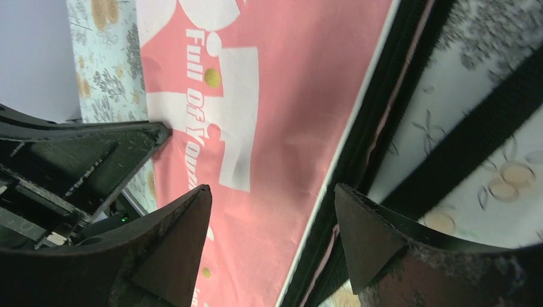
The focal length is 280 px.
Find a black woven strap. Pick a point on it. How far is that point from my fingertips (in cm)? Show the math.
Where the fingertips would meet: at (272, 190), depth ≈ 14.9 cm
Black woven strap: at (508, 107), depth ≈ 10.2 cm
Ahead = object depth - fingertip depth = 10.2 - 14.9 = -4.7 cm
Right of the fingertips ≈ 8.8 cm
Down from the fingertips ≈ -3.7 cm
Total distance = √(ahead² + right² + down²) = √((-4.7)² + 8.8² + (-3.7)²) = 10.6 cm
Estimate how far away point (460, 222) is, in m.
0.121
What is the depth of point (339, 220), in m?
0.140
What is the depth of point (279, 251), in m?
0.175
